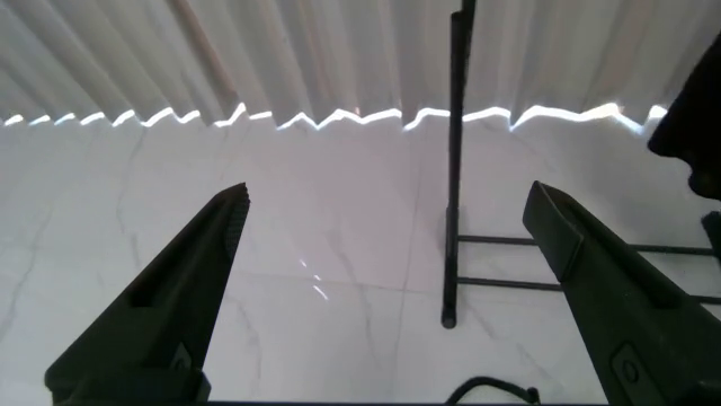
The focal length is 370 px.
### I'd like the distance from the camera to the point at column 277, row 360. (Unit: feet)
Around 3.4 ft.

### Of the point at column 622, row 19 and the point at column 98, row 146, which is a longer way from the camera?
The point at column 98, row 146.

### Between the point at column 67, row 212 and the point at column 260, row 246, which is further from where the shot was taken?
The point at column 67, row 212.

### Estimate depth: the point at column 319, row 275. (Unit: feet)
Around 3.8 ft.

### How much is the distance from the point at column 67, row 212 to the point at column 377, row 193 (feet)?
Around 4.2 ft.

